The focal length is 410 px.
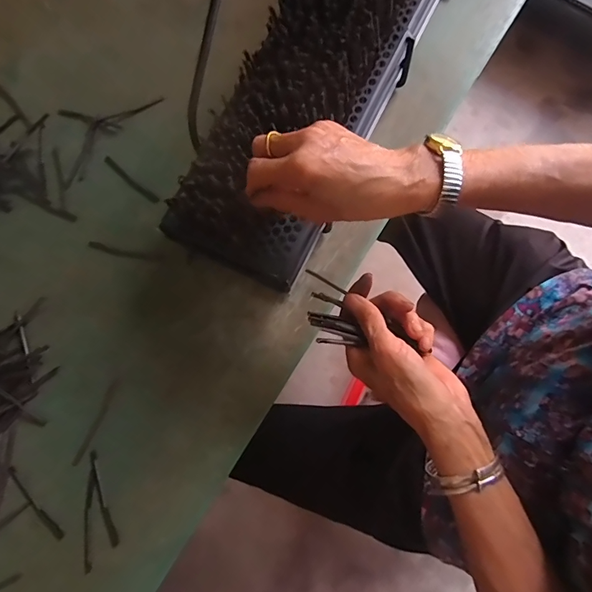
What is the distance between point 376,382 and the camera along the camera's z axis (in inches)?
13.21

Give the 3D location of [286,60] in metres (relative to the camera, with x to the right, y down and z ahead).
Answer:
(-0.010, -0.233, 0.406)

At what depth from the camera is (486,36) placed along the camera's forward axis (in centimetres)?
57.3

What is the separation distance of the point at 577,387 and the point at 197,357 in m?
0.375

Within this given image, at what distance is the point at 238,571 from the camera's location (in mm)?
935

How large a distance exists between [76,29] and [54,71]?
74mm

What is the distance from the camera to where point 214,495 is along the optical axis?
1.399ft

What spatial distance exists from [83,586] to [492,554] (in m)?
0.399

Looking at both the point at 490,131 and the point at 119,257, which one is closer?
the point at 119,257

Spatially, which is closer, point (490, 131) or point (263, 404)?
point (263, 404)

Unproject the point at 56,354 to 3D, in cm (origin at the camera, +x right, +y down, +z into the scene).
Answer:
(-27.5, 6.7, 47.1)

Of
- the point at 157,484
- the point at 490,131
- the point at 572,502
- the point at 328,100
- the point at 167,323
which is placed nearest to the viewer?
the point at 572,502

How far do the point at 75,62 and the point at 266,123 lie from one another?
14.58 inches

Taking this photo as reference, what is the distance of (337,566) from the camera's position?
3.180ft

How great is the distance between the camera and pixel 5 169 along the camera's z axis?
1.752ft

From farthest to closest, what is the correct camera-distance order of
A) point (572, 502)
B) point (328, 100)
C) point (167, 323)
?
point (167, 323) → point (328, 100) → point (572, 502)

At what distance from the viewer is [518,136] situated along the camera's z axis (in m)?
1.182

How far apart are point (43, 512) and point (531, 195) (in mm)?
568

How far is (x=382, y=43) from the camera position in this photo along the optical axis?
1.420ft

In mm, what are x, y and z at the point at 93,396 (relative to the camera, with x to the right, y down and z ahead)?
(-229, 114, 464)

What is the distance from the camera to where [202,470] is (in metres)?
0.433

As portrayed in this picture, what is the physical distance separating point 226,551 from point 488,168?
984mm

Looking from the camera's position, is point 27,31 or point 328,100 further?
point 27,31
